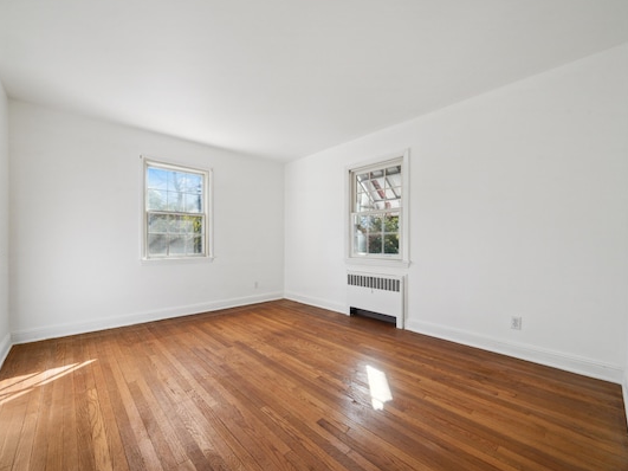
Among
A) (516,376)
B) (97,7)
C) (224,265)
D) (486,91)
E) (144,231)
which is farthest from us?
(224,265)

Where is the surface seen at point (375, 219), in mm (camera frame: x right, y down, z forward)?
(846, -227, 4136)

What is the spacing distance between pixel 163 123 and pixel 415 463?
4.03 meters

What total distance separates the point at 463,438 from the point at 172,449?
1603 millimetres

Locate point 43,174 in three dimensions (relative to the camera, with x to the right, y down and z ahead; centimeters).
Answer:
(-302, -68, 291)

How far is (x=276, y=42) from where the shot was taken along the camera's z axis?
7.02 feet

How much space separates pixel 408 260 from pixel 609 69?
233 cm

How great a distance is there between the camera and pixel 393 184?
394 cm

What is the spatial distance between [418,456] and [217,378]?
1516mm

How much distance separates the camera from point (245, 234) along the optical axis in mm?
4855

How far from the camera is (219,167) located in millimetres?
4504

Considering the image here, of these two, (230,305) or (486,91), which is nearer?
(486,91)

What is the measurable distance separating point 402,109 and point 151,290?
3.93m

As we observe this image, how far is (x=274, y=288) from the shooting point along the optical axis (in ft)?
17.3

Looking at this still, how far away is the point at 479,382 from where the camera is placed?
92.3 inches

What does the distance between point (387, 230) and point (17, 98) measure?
4.54 meters

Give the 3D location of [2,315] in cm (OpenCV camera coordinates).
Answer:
(-300, 77, 248)

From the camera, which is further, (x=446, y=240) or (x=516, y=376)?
(x=446, y=240)

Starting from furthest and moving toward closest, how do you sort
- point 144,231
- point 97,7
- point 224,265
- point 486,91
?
point 224,265
point 144,231
point 486,91
point 97,7

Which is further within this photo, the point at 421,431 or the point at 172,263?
the point at 172,263

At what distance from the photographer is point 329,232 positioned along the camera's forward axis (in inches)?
183

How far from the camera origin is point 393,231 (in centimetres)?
394

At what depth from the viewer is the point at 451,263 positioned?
10.9ft
